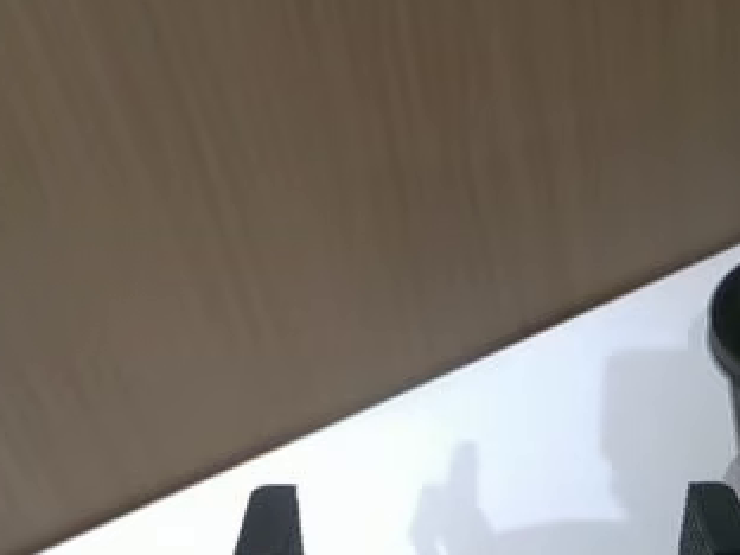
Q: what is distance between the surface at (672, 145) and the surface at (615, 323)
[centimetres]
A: 8.7cm
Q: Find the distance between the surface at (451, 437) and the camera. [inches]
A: 14.1in
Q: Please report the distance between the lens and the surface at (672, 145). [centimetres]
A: 42.7cm
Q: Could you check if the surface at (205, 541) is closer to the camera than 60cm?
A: yes
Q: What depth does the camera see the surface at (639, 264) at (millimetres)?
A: 445mm
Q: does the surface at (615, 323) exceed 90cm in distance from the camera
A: no
